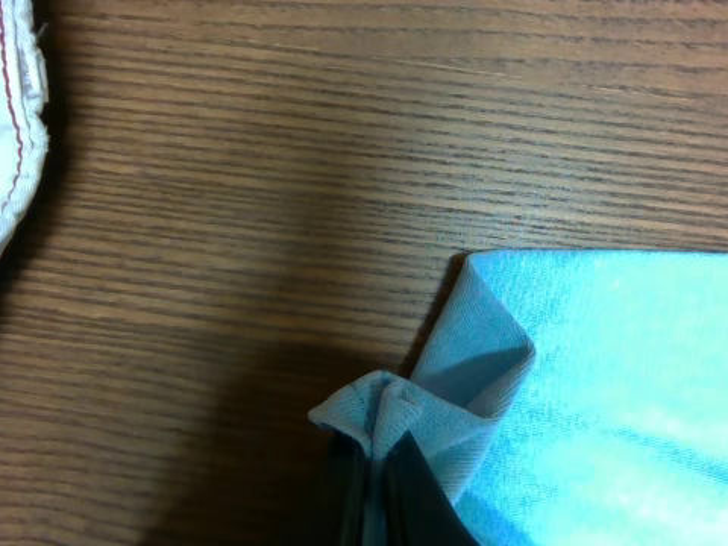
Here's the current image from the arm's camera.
Tell me the distance from the viewpoint to the point at (436,338). Give it in centimeters. Use a full sentence.
=> Seen from the camera, the point at (436,338) lies at a depth of 13.5 cm.
How far away from the viewer does the point at (106,211) sit? Give it in centimeters. Use a full sentence.
=> The camera's distance to the point at (106,211) comes out to 14.0 cm.
depth of the point at (56,34)
Give it in centimeters. Use a full sentence.
=> Along the camera's viewing axis, the point at (56,34) is 13.8 cm out.
